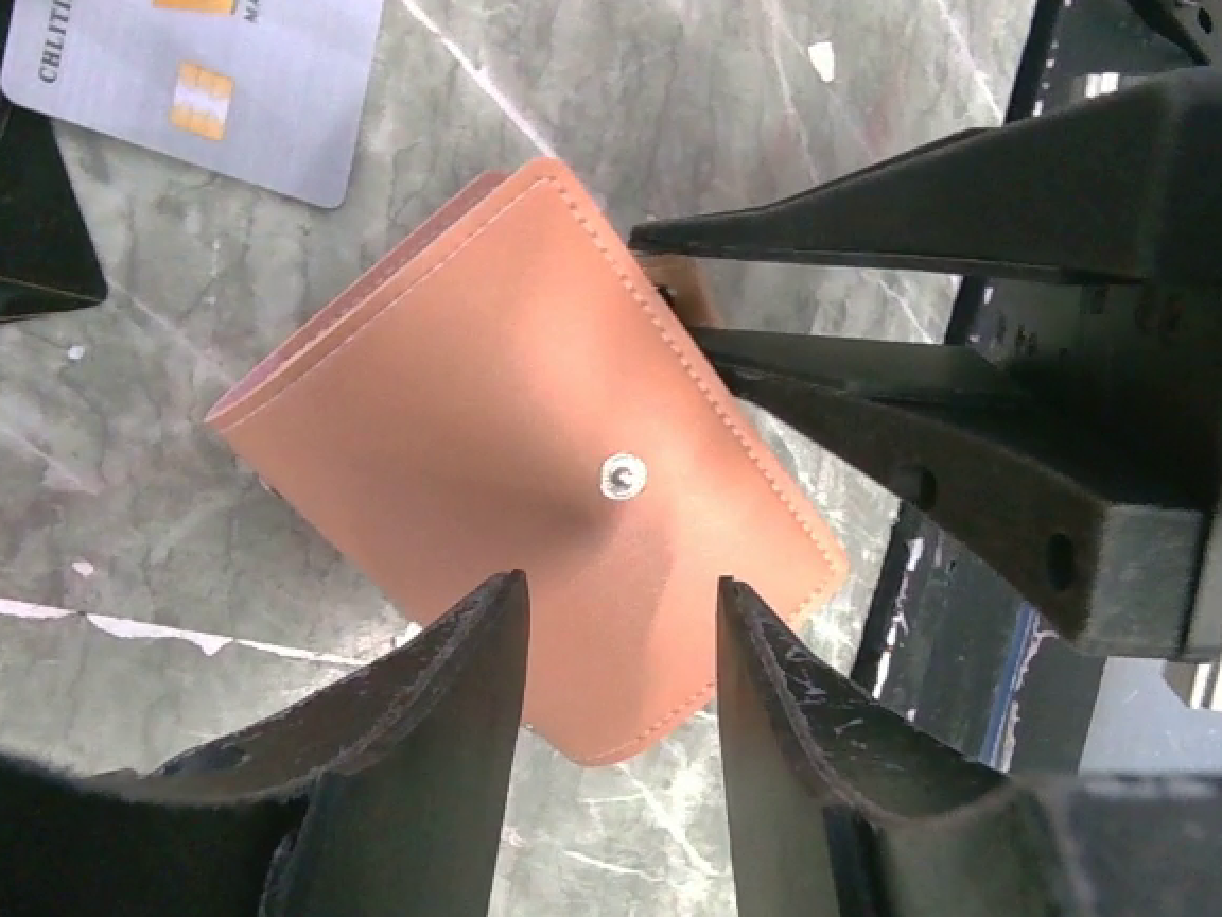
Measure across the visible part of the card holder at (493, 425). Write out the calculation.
Actual size ≈ 7.1 cm
Opposite edges: (400, 604), (696, 350)
Size in the image = √((696 − 400)² + (604 − 350)²) = 390 px
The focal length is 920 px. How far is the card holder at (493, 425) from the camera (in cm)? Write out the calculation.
Depth = focal length × actual size ÷ size in the image = 920 × 7.1 ÷ 390 = 16.7 cm
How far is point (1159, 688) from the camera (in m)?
0.362
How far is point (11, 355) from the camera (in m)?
0.146
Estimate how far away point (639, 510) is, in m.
0.173
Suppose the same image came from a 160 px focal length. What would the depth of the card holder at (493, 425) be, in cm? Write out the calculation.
Depth = focal length × actual size ÷ size in the image = 160 × 7.1 ÷ 390 = 2.9 cm
